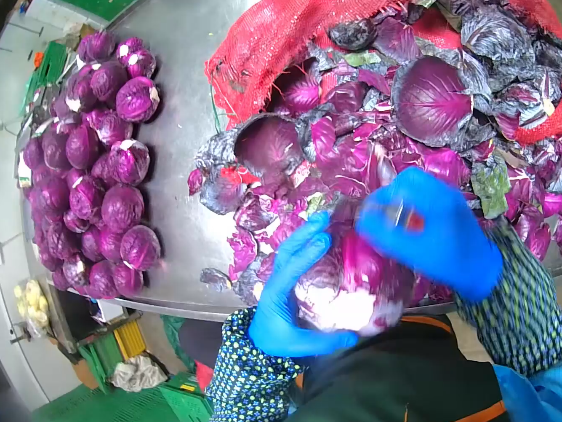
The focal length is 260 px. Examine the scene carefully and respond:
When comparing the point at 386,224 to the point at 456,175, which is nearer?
the point at 386,224

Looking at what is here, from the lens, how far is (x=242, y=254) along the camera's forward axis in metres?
0.52

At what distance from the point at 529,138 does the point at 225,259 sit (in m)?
0.62

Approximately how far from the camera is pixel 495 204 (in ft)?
0.87

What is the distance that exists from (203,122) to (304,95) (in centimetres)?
24.4

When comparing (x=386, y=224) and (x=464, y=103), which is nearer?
(x=386, y=224)

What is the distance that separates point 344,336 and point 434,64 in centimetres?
37.3

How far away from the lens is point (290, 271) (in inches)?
8.17

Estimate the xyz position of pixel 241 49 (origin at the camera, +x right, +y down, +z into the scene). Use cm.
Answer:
(-8.5, -28.6, 39.9)

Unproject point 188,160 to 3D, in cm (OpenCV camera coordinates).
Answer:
(-21.9, -11.4, 57.1)

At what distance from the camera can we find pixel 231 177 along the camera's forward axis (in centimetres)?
48.0

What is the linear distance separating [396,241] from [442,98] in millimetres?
284

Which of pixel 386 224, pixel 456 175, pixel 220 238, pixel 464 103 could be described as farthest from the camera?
pixel 220 238

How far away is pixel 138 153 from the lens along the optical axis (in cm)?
55.4

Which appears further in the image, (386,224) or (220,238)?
(220,238)

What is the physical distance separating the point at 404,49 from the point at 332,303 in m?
0.47

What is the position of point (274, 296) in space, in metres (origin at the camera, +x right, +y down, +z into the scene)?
(-0.008, 0.075, 0.222)

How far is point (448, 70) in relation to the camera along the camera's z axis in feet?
0.90

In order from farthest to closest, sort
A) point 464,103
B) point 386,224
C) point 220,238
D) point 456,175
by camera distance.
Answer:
point 220,238 → point 456,175 → point 464,103 → point 386,224

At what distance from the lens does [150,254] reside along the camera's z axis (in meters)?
0.57

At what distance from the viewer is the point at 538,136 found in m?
0.24

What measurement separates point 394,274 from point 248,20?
493 millimetres

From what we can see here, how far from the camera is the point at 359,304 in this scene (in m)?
0.18
